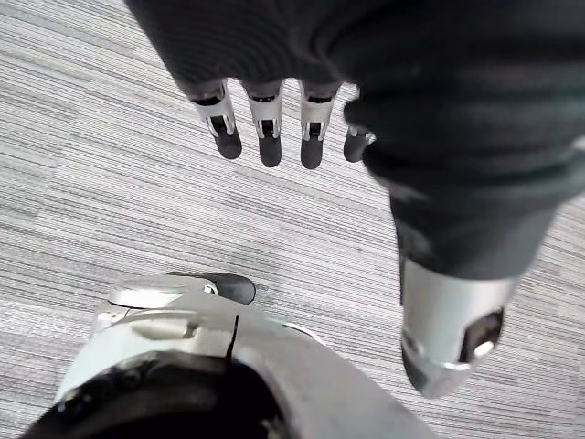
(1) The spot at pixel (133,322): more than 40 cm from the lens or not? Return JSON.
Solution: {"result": false}
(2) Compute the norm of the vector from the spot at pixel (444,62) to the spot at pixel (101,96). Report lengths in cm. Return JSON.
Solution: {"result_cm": 68.2}
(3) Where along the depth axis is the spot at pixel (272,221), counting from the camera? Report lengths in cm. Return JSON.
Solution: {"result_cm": 60.0}
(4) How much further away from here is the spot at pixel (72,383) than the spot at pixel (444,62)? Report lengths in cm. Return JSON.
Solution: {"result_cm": 7.7}
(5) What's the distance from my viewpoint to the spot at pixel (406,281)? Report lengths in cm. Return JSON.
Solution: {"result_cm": 8.0}
